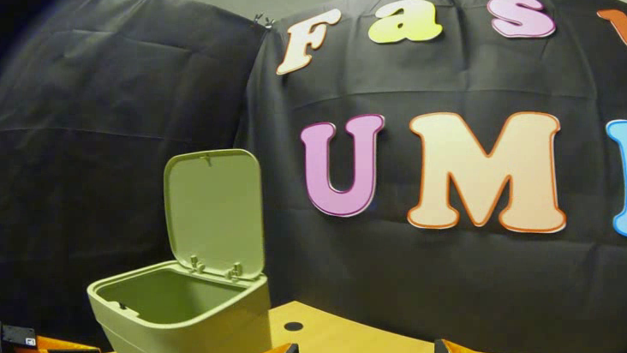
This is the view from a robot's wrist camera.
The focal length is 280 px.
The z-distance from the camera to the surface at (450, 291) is 20.6in.
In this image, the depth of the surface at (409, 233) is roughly 24.2in.
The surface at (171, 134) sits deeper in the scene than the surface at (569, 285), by 24.0in.
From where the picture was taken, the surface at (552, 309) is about 13.9in away.
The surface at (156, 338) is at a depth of 6.7in.
